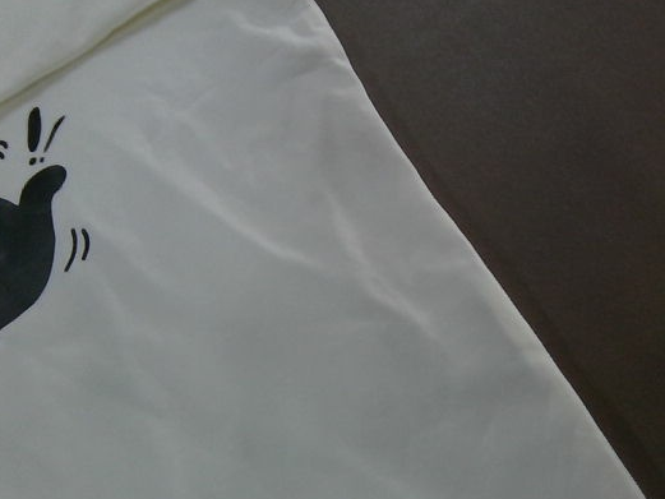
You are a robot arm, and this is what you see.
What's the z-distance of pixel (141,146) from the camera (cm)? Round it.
Approx. 29 cm

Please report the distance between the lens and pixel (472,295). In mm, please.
Approx. 213 mm

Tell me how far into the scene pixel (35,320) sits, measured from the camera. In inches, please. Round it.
Approx. 11 in

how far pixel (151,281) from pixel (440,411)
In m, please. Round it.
Approx. 0.14 m

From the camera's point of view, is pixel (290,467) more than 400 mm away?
Nope

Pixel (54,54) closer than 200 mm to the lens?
Nope

